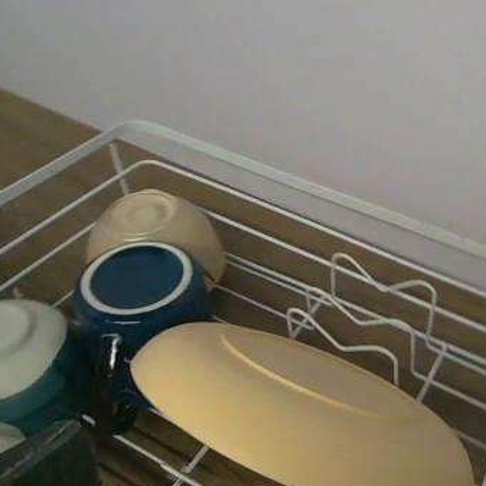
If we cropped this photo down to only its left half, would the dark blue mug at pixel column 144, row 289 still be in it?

yes

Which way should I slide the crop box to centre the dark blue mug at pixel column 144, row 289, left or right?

left

